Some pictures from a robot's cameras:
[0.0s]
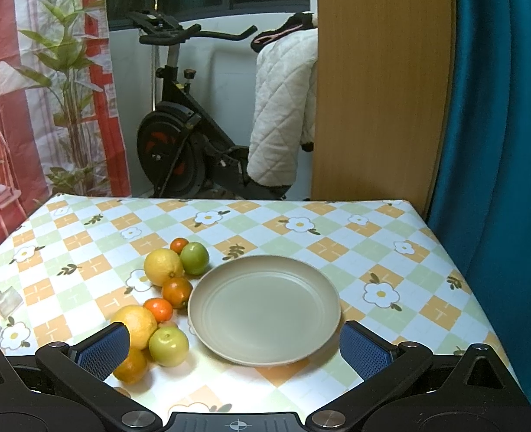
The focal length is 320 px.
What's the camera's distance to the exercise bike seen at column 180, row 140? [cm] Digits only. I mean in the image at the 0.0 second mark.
139.7
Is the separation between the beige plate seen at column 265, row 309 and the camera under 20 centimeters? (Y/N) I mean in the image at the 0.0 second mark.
N
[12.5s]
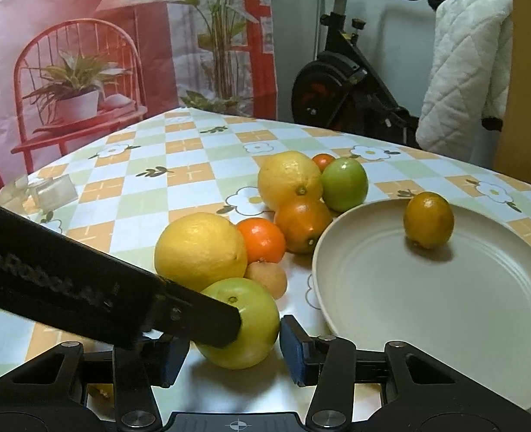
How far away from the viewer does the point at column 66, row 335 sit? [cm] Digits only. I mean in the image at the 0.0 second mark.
36.4
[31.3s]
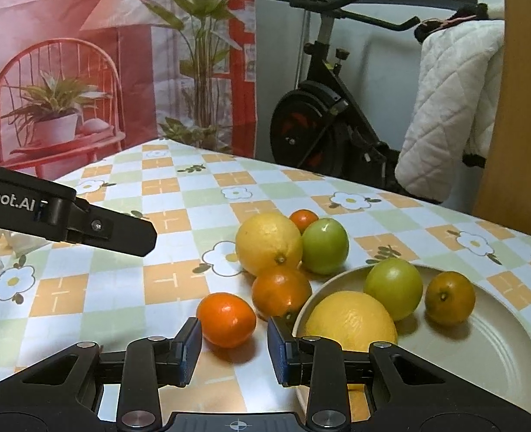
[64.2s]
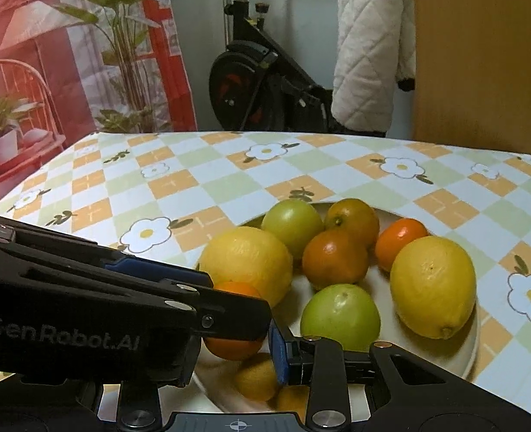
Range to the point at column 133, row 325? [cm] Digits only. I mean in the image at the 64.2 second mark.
6.5
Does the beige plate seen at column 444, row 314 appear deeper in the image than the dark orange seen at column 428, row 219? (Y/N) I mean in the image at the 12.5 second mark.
N
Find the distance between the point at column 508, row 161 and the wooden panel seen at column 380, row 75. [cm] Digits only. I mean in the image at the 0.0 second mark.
32.7
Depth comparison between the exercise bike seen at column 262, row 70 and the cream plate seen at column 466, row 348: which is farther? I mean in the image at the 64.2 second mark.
exercise bike
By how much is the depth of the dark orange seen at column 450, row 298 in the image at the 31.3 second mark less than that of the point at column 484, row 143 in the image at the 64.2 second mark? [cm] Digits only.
26.4
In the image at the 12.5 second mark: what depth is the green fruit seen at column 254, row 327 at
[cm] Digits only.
13.3
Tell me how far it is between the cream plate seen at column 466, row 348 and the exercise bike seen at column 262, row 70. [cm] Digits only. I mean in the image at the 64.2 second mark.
115.7
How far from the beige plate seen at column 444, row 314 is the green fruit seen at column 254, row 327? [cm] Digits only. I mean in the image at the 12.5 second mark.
13.3
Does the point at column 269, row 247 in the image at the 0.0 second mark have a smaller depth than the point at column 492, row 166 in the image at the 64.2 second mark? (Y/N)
N
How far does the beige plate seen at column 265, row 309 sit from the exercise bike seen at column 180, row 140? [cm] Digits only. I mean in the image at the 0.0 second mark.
114.7
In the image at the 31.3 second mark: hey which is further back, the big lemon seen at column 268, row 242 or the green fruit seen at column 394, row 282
big lemon
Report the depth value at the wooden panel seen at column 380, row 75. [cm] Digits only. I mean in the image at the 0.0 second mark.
63.6
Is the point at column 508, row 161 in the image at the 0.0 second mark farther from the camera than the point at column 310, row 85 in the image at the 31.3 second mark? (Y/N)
N
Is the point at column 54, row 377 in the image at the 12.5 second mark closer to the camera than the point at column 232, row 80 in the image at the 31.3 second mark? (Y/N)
Y
